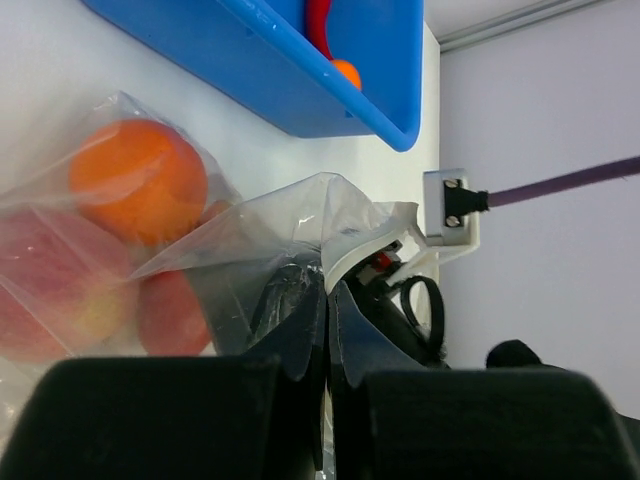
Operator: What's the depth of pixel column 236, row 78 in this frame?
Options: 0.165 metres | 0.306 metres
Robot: 0.306 metres
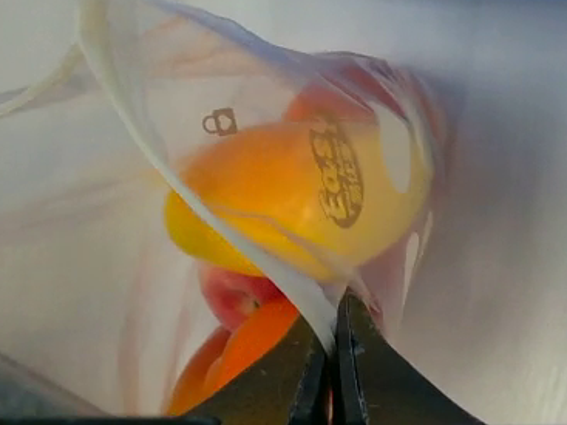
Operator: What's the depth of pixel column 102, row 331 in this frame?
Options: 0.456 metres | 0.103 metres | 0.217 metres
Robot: 0.456 metres
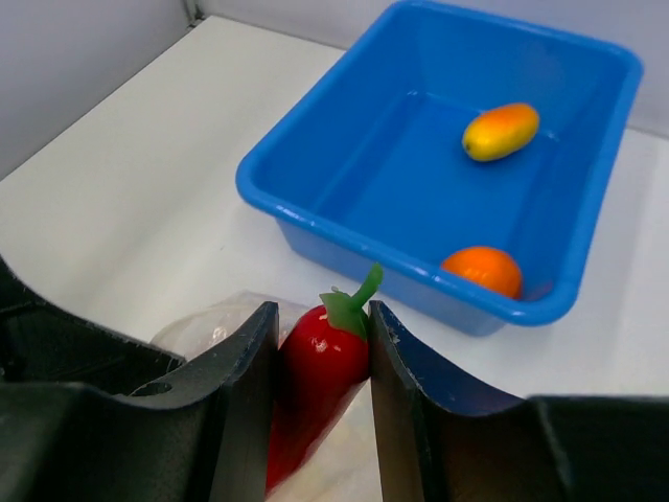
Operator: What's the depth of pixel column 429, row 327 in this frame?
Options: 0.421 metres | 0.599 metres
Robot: 0.421 metres
